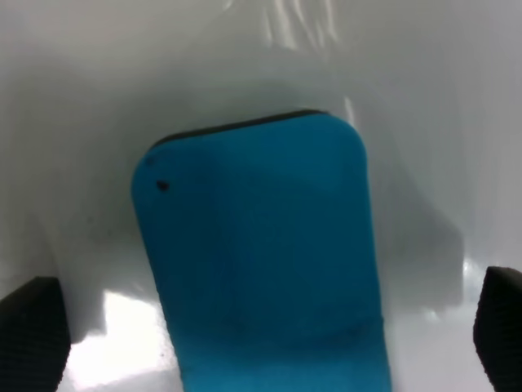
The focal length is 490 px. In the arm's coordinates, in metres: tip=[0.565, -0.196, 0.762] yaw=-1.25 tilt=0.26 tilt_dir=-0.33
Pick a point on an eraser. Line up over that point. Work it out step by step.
Eraser: at (262, 244)
Going straight down, the gripper lands at: (278, 325)
Gap right in the picture ≈ -0.005 m
Gap up in the picture ≈ 0.023 m
Picture right, in the arm's axes = (cos(yaw), sin(yaw)) = (cos(-1.25), sin(-1.25)) = (0.315, -0.949)
Picture up, in the arm's axes = (-sin(yaw), cos(yaw)) = (0.949, 0.315)
Move = gap right × picture right + gap up × picture up = -0.005 × (0.315, -0.949) + 0.023 × (0.949, 0.315) = (0.020, 0.012) m
Goal = tip + move = (0.565, -0.196) + (0.020, 0.012) = (0.585, -0.184) m
Length of the move = √(0.020² + 0.012²) = 0.023 m
Already lined up (within 0.02 m)? 0.023 ≥ 0.02, so no
